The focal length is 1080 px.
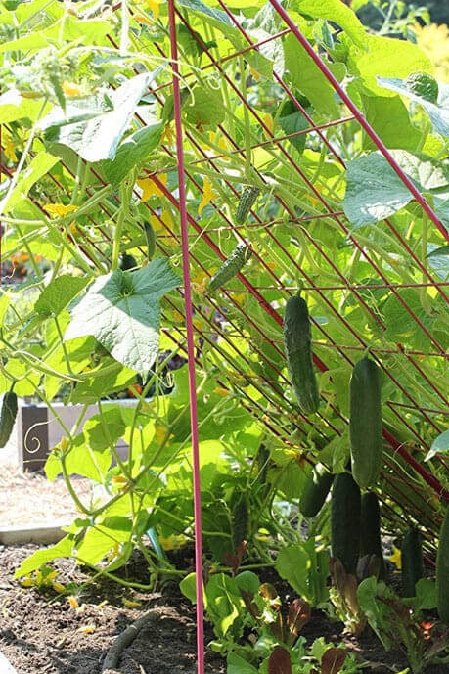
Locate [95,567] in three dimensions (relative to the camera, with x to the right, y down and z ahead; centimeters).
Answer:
(-32, 56, 263)

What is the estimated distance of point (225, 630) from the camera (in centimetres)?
219

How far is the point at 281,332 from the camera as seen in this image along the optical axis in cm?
193

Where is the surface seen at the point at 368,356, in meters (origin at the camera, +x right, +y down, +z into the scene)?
(0.23, 0.03, 1.72)

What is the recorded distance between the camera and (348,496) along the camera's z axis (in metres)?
2.02

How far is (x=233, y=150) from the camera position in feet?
5.69

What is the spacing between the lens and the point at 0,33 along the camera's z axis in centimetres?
162

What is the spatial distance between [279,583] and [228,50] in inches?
55.0

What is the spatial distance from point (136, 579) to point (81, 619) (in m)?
0.27

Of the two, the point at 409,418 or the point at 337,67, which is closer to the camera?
the point at 337,67

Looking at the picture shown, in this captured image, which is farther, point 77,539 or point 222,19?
point 77,539

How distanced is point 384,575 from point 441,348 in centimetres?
76

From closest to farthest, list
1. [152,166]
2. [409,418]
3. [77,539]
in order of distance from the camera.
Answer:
[152,166] → [409,418] → [77,539]

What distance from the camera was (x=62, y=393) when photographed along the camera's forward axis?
4.81 meters

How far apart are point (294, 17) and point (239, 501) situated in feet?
4.08

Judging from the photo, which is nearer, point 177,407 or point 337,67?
point 337,67

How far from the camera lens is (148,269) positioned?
4.76 ft

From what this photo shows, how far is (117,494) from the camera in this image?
2405mm

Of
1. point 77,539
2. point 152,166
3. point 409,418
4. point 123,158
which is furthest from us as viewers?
point 77,539

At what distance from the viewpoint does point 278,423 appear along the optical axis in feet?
7.24

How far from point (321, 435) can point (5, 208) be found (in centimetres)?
94

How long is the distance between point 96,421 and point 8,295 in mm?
901

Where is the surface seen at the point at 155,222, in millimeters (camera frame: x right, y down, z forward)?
(-124, -204, 1926)
